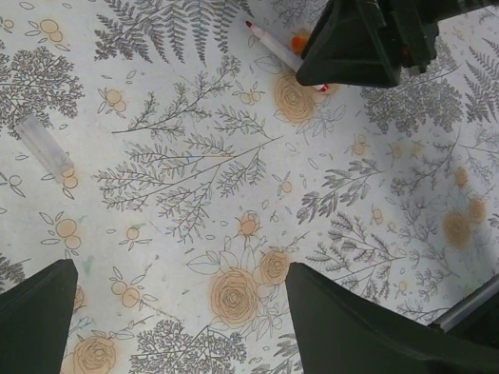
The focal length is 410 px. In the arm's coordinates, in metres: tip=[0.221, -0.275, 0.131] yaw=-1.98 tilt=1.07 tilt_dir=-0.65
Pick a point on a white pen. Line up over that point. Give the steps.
White pen: pixel (280, 51)
Where the gripper would land: (107, 272)
Gap right in the picture ~ 0.133 m
Gap up in the picture ~ 0.180 m
Picture right, in the arm's axes = (cos(yaw), sin(yaw)) = (cos(-1.98), sin(-1.98)) = (-0.398, -0.917)
Picture up, in the arm's axes = (-sin(yaw), cos(yaw)) = (0.917, -0.398)
Move = gap right * picture right + gap up * picture up = 0.133 * (-0.398, -0.917) + 0.180 * (0.917, -0.398) = (0.112, -0.194) m
Target = tip + move = (0.221, -0.275) + (0.112, -0.194) = (0.333, -0.469) m
Length of the move = sqrt(0.112**2 + (-0.194)**2) = 0.224 m
Lined up before the move (within 0.02 m)? 0.224 >= 0.02, so no
